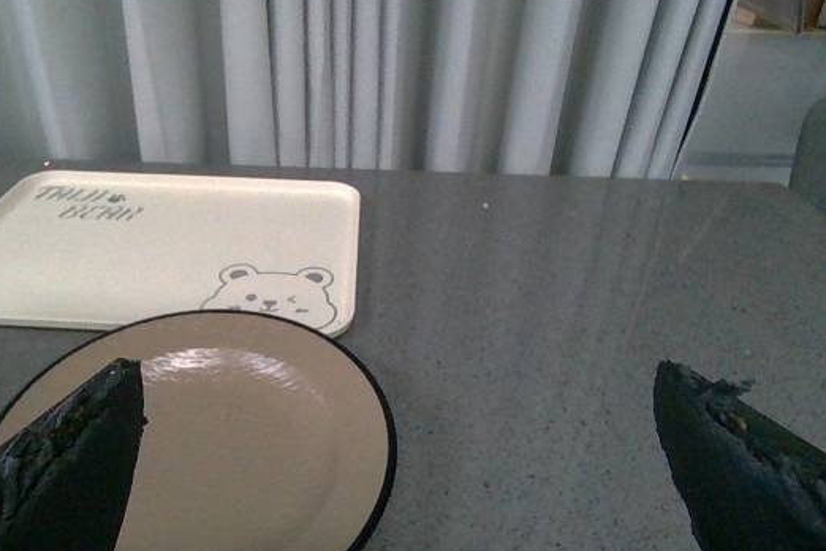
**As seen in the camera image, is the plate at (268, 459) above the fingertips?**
no

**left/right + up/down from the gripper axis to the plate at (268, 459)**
0.047 m left, then 0.225 m down

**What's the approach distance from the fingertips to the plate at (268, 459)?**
0.177 m

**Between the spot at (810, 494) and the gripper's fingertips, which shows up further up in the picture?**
the gripper's fingertips

